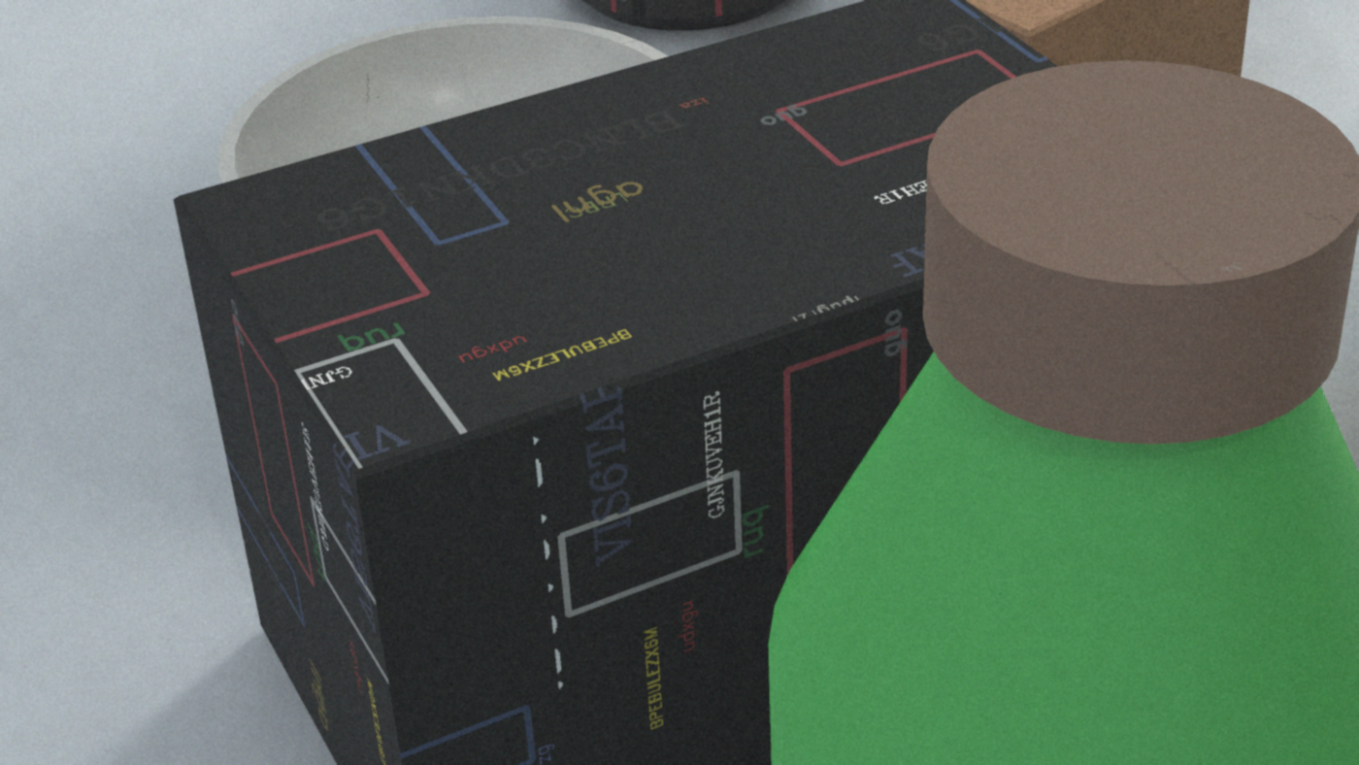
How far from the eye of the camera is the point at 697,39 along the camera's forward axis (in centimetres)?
49.3

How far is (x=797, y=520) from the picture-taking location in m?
0.288

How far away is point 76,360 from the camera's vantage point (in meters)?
0.406

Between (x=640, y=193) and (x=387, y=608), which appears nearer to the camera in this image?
(x=387, y=608)

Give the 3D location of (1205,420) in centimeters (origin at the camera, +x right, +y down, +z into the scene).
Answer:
(3.5, 0.3, 15.3)

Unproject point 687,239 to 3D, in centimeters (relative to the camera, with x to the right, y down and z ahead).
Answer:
(0.1, -1.8, 28.6)

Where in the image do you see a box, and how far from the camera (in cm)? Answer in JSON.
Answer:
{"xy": [577, 384], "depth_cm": 26.2}

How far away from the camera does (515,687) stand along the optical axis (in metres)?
0.280

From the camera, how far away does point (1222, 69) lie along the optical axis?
455mm

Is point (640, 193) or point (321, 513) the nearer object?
point (321, 513)

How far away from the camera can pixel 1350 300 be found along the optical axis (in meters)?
0.404

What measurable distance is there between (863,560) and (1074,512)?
0.80 inches

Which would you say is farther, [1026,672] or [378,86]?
[378,86]

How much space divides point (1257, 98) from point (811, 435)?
4.80 inches

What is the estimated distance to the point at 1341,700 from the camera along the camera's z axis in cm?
16.6

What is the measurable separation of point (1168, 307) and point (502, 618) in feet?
0.460

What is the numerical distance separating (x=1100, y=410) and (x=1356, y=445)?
23.3 centimetres

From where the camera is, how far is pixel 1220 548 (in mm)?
159
